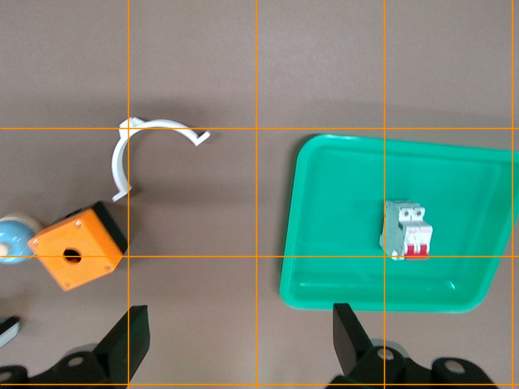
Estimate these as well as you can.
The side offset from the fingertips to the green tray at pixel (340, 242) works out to 0.133 metres right.
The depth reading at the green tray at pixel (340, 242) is 0.472 metres.
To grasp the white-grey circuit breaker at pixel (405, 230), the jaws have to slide right.
